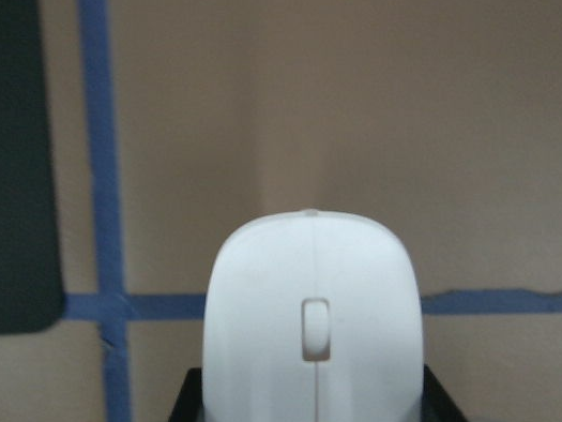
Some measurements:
Q1. nearer the camera? the spot at <345, 375> or the spot at <266, 90>
A1. the spot at <345, 375>

